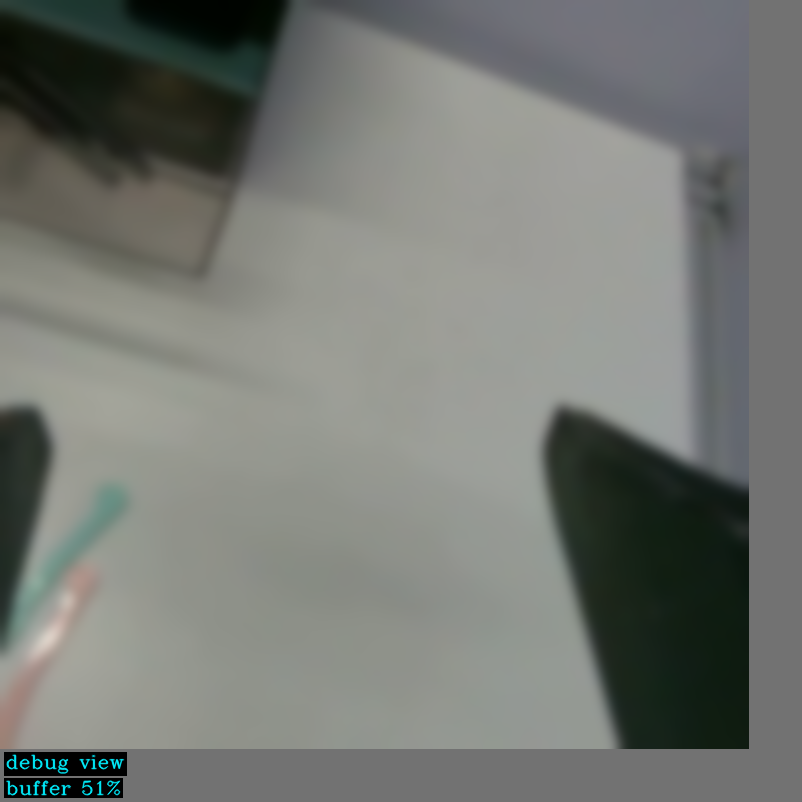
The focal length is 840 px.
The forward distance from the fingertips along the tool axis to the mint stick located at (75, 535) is 11 cm.
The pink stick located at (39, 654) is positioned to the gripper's left.
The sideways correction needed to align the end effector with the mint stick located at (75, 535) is 11 cm to the left.
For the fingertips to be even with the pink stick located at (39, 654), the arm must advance 5 cm.
